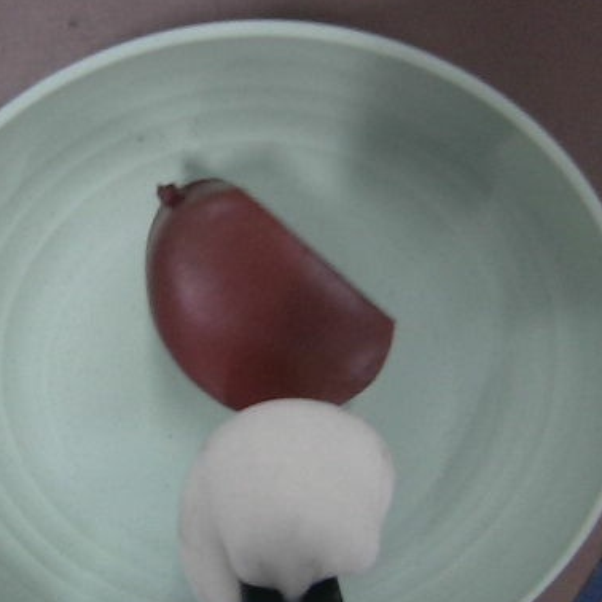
> How wide should I open the fingers to get around the white bun located at (x=287, y=500) in cm? Digits only.
5.4
> For my lab report, what is the width of the dark reddish-brown bun located at (x=255, y=298) in cm? Digits only.
4.1
> length the dark reddish-brown bun located at (x=255, y=298) please
Answer in cm. Digits only.
6.2
> What distance is the dark reddish-brown bun located at (x=255, y=298) from the camera at in cm? Digits only.
16.2
